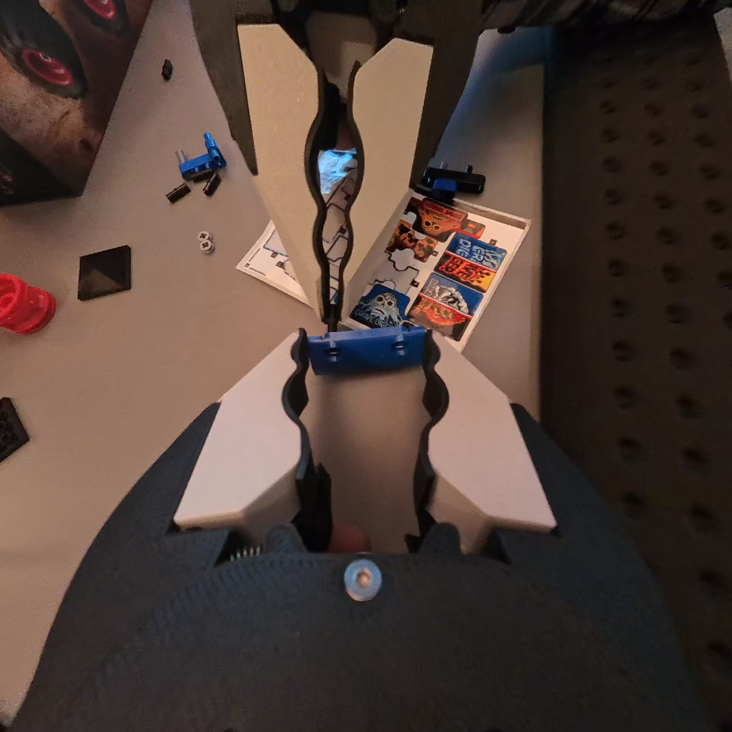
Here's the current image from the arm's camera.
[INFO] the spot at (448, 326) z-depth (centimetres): 16.7
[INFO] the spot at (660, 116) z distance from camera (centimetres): 17.3
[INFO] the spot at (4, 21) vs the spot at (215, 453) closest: spot at (215, 453)
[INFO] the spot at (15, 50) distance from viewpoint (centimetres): 18.0
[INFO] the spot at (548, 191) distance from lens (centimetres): 18.2
